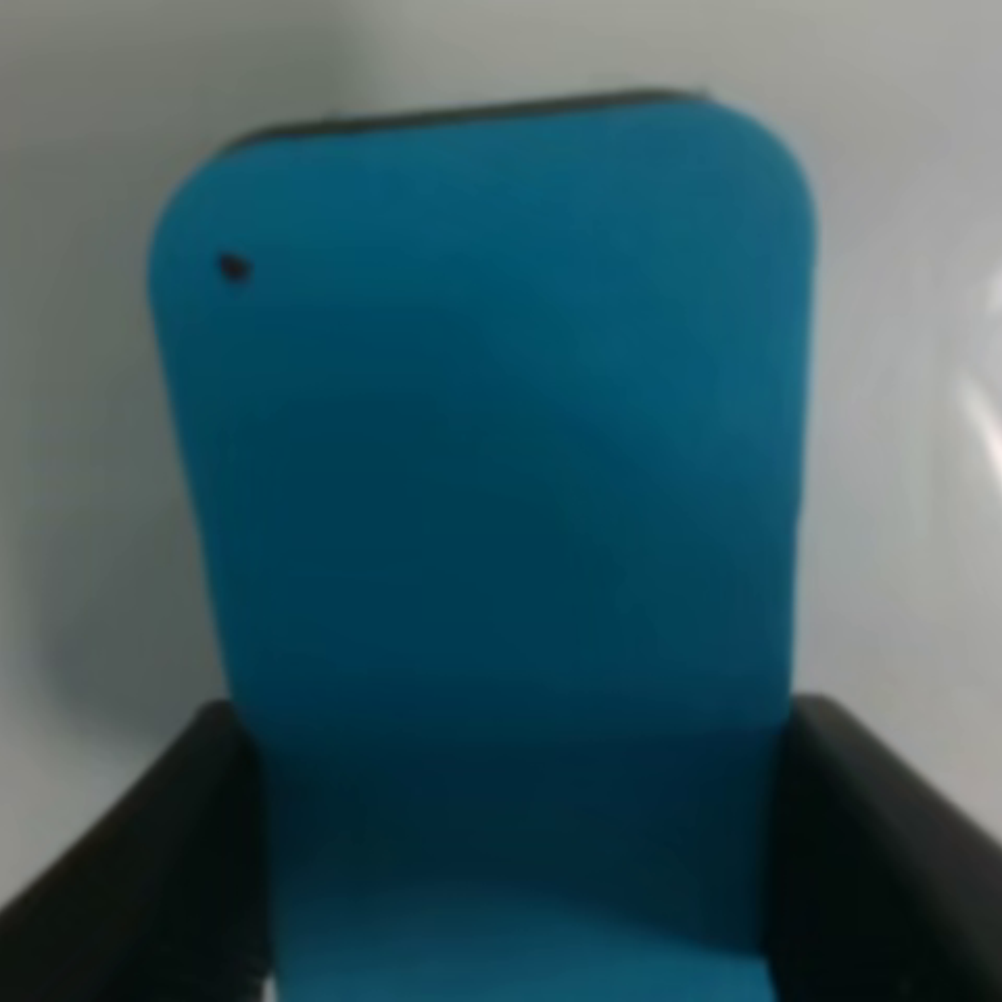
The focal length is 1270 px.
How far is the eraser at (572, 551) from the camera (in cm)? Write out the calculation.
Physical size ~ 4.7 cm
Edge pixels: (205, 551), (794, 551)
Apparent size = 794 - 205 = 589 px
Depth = focal length * physical size / apparent size = 1270 * 4.7 / 589 = 10.1 cm
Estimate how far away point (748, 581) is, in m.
0.102
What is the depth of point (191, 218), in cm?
9.3
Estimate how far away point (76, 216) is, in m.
0.134
